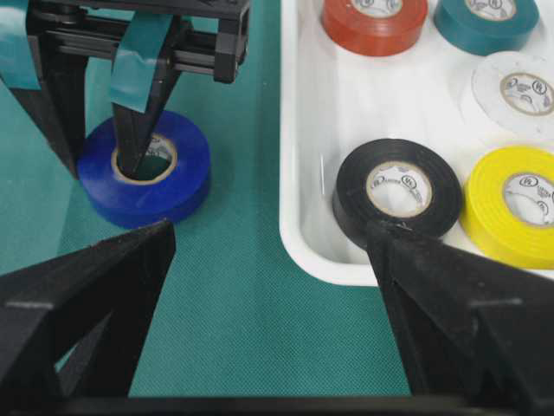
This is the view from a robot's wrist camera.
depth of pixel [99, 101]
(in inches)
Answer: Around 14.2 in.
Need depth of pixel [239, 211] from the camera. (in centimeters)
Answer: Around 32.3 cm.
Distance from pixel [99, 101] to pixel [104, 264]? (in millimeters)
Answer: Around 273 mm.
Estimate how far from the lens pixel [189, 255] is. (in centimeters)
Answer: Around 30.7 cm.
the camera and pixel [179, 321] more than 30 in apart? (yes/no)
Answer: No.
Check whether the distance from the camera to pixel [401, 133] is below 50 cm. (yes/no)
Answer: Yes.
